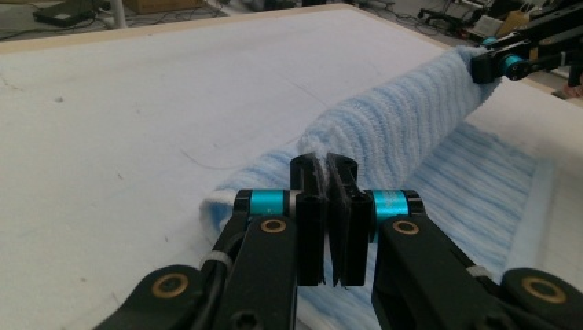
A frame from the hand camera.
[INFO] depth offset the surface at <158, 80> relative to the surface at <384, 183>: 10.5 cm
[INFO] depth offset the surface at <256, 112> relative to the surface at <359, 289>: 11.5 cm
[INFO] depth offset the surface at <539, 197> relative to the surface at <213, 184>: 5.1 cm
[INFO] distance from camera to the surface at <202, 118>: 24.0 cm
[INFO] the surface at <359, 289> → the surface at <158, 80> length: 24.3 cm
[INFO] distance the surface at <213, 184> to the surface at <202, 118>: 7.4 cm
